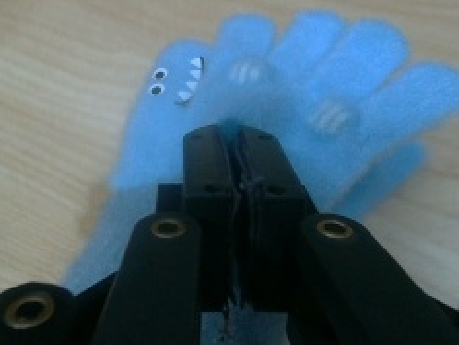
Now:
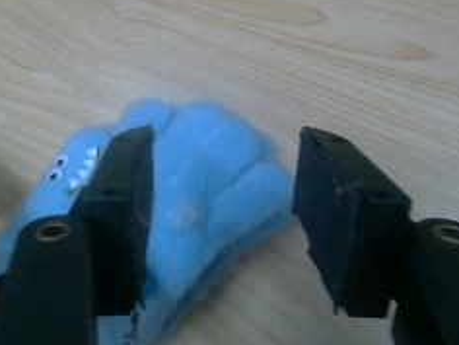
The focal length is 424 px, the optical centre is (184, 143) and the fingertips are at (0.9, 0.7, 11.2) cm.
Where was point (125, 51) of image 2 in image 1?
[206, 25]
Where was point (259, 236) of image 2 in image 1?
[396, 177]
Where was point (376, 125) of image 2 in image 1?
out of view
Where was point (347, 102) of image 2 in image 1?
[444, 53]
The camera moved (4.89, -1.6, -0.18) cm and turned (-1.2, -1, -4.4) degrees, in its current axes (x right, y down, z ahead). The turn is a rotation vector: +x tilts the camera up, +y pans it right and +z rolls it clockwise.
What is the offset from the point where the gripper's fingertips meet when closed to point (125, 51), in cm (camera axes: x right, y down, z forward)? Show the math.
Same point in image 1: (206, 25)
Lens distortion: small
Corrected for the turn = (206, 25) rotated by (1.2, 1, 4.4) degrees = (223, 18)
Disparity in x = 223 - 125 = 98 px
Pixels from centre = 223 - 184 = 39 px
Depth = (focal length * move right - pixels from centre * move ahead) / disparity = (424 * 4.89 - 39 * (-0.18)) / 98 = (2073.36 - (-7.02)) / 98 = 2080.38 / 98 = 21.2 cm
Right of the camera = (x - centre x) * depth / focal length = (125 - 184) * 21.2 / 424 = -2.9 cm
Down from the camera = (y - centre y) * depth / focal length = (51 - 143) * 21.2 / 424 = -4.6 cm
From the fingertips = (right, down, depth) - fingertips = (-2.9, -4.6, 21.2) - (0.9, 0.7, 11.2) = (-3.8, -5.3, 10.0) cm
Between the fingers? no
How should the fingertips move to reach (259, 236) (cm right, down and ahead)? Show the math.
Same point in image 1: (396, 177)
Lens distortion: small
Corrected for the turn = (396, 177) rotated by (1.2, 1, 4.4) degrees = (402, 185)
Disparity in x = 402 - 259 = 143 px
Pixels from centre = 402 - 184 = 218 px
Depth = (focal length * move right - pixels from centre * move ahead) / disparity = (424 * 4.89 - 218 * (-0.18)) / 143 = (2073.36 - (-39.24)) / 143 = 2112.6 / 143 = 14.8 cm
Right of the camera = (x - centre x) * depth / focal length = (259 - 184) * 14.8 / 424 = 2.6 cm
Down from the camera = (y - centre y) * depth / focal length = (236 - 143) * 14.8 / 424 = 3.2 cm
From the fingertips = (right, down, depth) - fingertips = (2.6, 3.2, 14.8) - (0.9, 0.7, 11.2) = (1.7, 2.5, 3.6) cm
Between the fingers? no
